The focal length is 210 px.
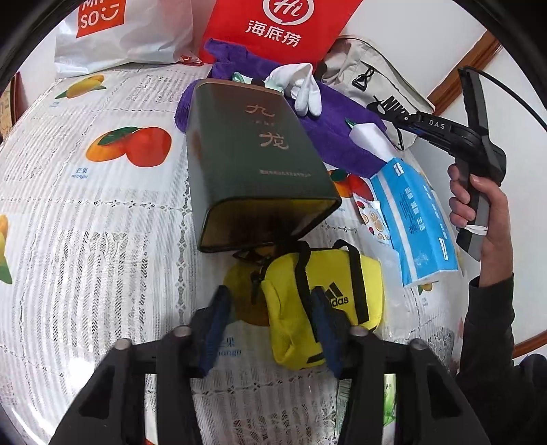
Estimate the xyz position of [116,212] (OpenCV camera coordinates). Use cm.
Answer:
(-10.7, -1.8, 11.7)

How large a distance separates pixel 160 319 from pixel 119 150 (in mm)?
143

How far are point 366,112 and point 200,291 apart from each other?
45.1 centimetres

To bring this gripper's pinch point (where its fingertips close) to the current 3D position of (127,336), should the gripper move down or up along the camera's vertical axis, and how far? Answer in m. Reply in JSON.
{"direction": "down", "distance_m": 0.021}

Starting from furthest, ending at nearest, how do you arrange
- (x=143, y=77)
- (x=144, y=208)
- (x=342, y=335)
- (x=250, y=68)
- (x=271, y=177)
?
(x=250, y=68) > (x=143, y=77) > (x=144, y=208) > (x=271, y=177) > (x=342, y=335)

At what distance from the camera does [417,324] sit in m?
0.189

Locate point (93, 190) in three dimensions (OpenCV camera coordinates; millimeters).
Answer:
(-133, -35, 114)

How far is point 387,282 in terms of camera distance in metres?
0.194

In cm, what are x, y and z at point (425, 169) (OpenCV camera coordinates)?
(56.6, -24.8, 57.9)

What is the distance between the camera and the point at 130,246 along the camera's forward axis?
114mm

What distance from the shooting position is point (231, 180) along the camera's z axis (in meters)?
0.090

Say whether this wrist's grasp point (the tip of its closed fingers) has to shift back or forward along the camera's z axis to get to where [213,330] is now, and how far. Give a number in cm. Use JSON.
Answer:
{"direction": "back", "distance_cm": 4.6}

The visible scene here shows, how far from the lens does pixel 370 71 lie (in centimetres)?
29.6

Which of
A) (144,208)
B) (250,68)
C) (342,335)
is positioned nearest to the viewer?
(342,335)

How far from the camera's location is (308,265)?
0.446 ft

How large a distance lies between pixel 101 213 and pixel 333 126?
0.324 metres

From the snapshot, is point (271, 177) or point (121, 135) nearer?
point (271, 177)

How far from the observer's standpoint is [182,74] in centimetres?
21.9

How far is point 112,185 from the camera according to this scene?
0.402 feet

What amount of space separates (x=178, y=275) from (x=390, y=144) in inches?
13.36

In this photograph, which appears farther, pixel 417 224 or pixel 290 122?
pixel 417 224

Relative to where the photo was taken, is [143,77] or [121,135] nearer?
[121,135]

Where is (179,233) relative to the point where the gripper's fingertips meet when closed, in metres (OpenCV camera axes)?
(-0.060, -0.038, 0.002)

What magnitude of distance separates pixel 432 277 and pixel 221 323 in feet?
0.727

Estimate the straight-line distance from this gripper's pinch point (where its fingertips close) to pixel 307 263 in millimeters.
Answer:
31

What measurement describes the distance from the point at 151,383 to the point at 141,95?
0.280m

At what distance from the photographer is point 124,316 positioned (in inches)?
3.71
